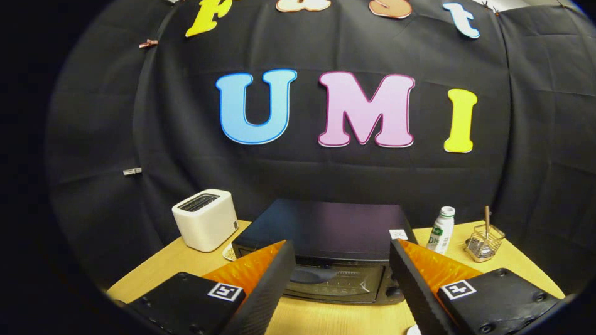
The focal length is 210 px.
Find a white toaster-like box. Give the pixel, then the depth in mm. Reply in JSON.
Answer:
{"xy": [206, 219], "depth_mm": 544}

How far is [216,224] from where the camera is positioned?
1.931ft

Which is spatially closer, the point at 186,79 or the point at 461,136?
the point at 461,136

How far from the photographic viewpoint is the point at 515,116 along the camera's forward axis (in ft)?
1.753

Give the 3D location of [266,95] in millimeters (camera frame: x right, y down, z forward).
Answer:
(-130, -307, 735)

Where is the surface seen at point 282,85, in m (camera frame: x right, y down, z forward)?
(-0.070, -0.349, 0.720)

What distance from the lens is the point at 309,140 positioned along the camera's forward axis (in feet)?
2.438

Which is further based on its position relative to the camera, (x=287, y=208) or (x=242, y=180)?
(x=242, y=180)

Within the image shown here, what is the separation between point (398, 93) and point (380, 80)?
3.45 inches

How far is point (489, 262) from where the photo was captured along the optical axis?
327 millimetres

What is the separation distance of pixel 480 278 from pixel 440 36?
3.424 ft

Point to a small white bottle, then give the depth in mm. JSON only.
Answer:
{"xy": [441, 229], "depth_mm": 393}

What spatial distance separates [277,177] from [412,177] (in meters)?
0.523

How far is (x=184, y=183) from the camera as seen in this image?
0.846 meters

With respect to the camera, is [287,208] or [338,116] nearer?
[287,208]

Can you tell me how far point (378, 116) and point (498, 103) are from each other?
2.149 ft

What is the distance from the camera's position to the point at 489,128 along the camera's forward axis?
609 mm

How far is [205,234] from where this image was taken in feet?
1.760

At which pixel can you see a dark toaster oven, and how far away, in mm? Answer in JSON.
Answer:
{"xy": [326, 236], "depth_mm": 347}

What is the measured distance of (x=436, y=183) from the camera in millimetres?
700

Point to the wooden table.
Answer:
(326, 330)
